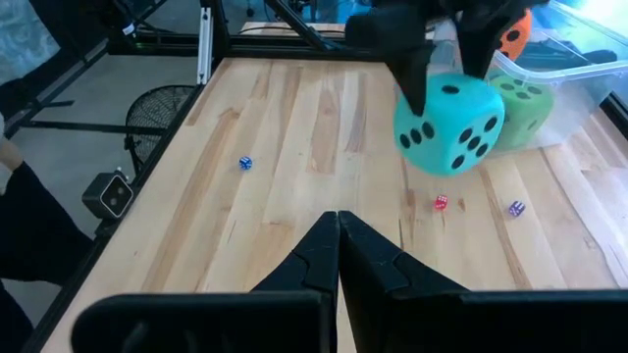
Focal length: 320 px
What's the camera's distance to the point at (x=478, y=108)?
Close to 288 mm.
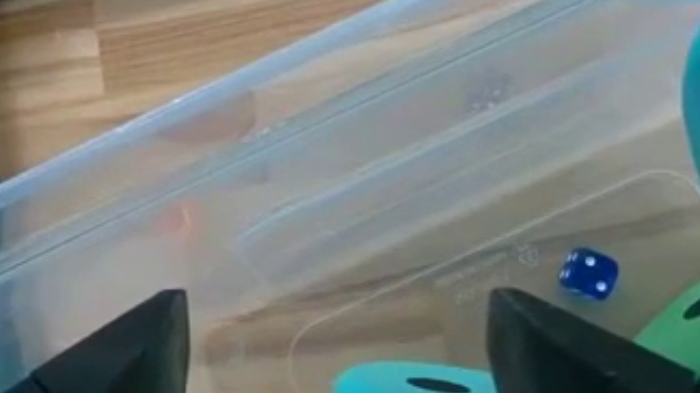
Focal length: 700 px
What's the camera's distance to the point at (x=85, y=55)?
Close to 260 mm.
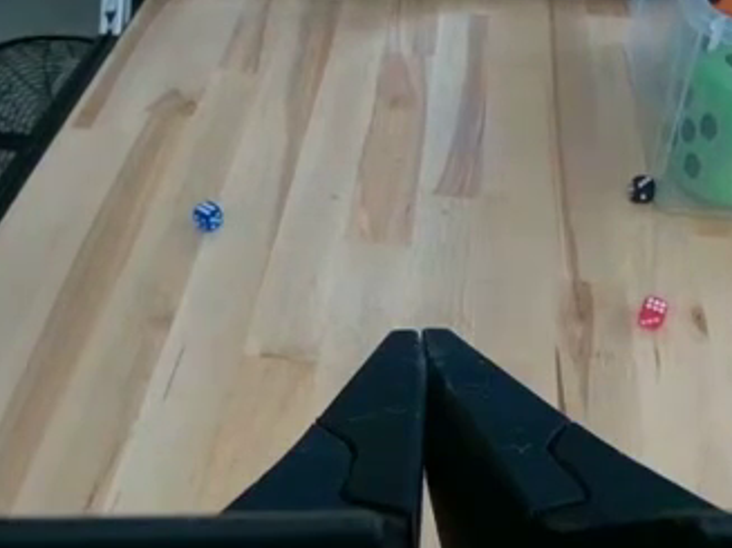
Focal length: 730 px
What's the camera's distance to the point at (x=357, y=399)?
Close to 82 mm.
